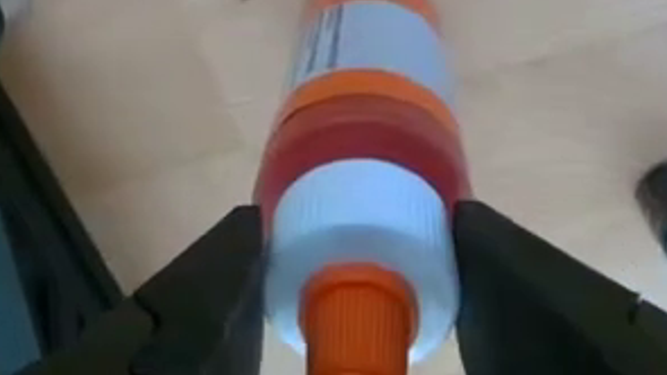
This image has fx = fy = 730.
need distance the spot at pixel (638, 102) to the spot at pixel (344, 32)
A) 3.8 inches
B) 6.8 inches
A)

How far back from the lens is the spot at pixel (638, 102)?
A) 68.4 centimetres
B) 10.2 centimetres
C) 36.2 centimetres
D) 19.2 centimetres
D)

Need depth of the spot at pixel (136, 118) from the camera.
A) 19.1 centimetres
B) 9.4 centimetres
A)

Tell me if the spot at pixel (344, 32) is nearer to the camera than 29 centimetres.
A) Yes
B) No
A)

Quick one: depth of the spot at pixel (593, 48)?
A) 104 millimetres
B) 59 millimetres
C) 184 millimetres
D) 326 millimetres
C)

